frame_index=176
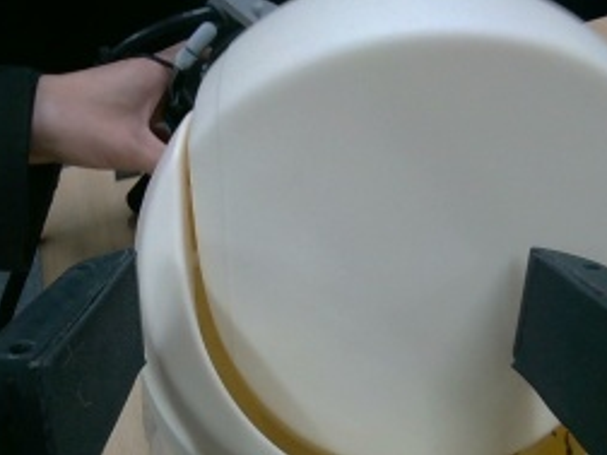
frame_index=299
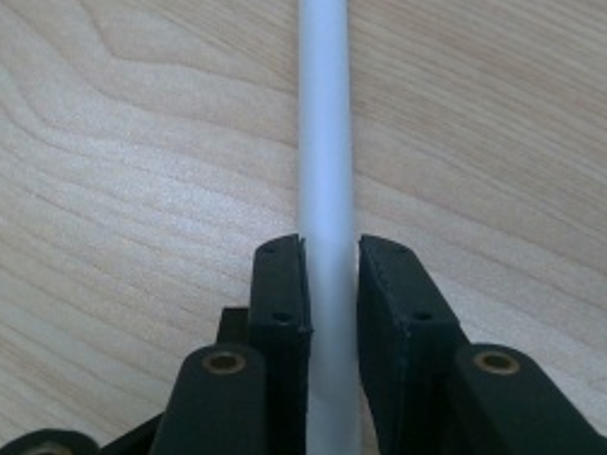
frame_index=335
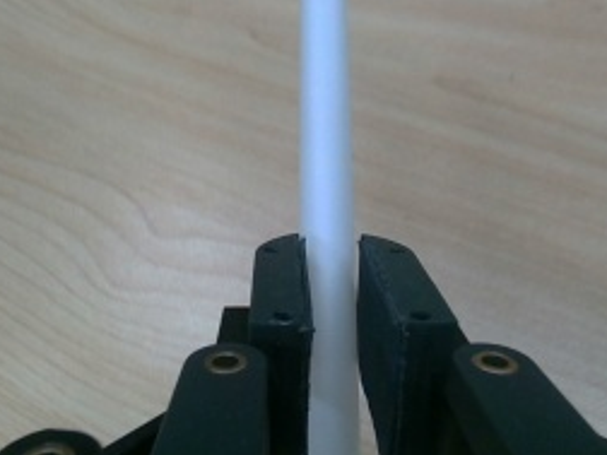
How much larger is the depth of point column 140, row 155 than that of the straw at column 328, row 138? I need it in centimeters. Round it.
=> 12
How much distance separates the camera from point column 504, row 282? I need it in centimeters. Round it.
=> 17
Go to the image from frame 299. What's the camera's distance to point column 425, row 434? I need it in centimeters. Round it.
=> 8
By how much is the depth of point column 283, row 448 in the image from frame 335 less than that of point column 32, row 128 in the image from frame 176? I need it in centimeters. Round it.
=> 18
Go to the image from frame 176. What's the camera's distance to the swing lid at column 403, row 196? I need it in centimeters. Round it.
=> 10
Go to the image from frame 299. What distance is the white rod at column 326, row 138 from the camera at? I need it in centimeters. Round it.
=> 10
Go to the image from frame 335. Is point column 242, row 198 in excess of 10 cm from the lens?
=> yes
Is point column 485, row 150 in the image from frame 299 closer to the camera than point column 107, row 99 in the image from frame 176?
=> yes
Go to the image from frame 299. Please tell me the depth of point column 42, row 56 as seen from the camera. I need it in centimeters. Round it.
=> 13
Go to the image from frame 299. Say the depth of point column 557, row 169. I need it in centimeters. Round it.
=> 13
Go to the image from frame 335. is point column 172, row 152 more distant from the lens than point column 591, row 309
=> yes
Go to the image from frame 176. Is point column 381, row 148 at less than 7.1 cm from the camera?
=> no
